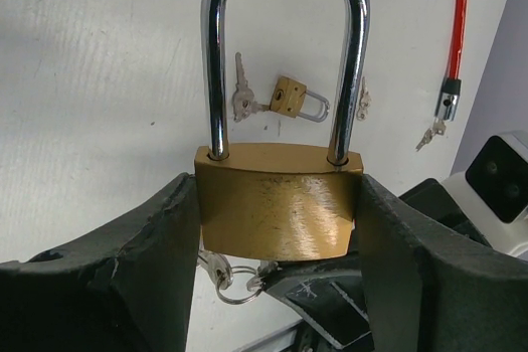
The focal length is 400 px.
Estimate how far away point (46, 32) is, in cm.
19.5
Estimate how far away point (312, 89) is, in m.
0.358
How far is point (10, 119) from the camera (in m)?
0.195
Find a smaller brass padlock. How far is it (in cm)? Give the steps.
Location: (290, 94)
Edges: (296, 116), (306, 85)
Apparent size = √((306 − 296)² + (116 − 85)²) = 33 px
Real size ≈ 2.7 cm
Distance = focal length × real size / apparent size = 400 × 2.7 / 33 = 32.7 cm
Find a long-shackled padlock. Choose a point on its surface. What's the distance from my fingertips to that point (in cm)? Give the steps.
Where the fingertips would meet: pixel (280, 181), depth ≈ 14.9 cm
Long-shackled padlock: pixel (278, 200), depth ≈ 13.3 cm
Forward = object depth − fingertip depth = 13.3 − 14.9 = -1.6 cm
Right of the fingertips ≈ -0.1 cm
Down from the fingertips ≈ 0.4 cm
Straight-line distance = √(forward² + right² + down²) = √((-1.6)² + (-0.1)² + 0.4²) = 1.7 cm
